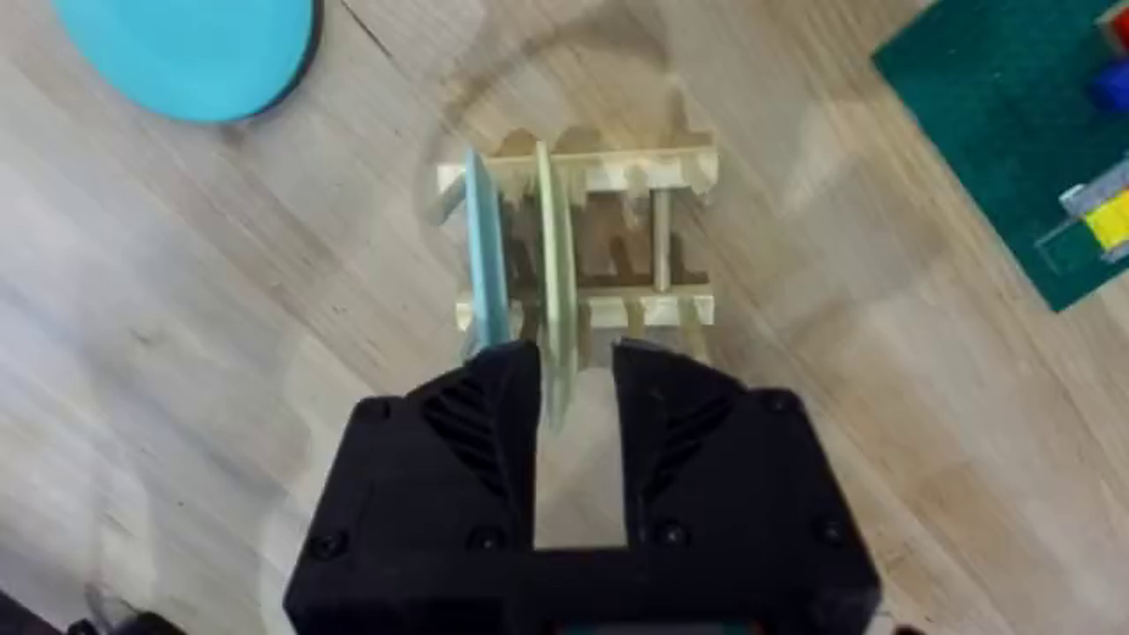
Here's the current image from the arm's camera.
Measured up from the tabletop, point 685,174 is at 0.016 m.
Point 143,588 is 0.000 m above the tabletop.
